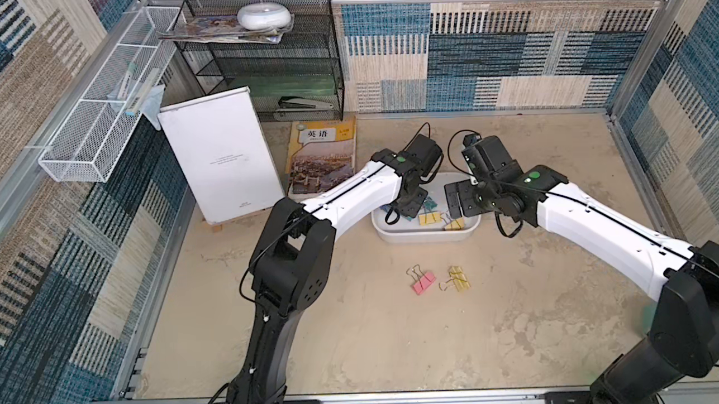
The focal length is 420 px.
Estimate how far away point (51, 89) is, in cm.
69.8
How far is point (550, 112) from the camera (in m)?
1.26
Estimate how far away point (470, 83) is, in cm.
119.3
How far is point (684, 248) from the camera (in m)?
0.48
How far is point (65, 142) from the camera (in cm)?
68.3
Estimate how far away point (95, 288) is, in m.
0.79
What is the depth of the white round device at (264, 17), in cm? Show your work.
Edge pixels: (237, 17), (290, 17)
Real span ~ 11.1 cm
Span in the image = 290 - 237 = 53 px
Distance = focal length * real span / span in the image = 420 * 11.1 / 53 = 88.0 cm
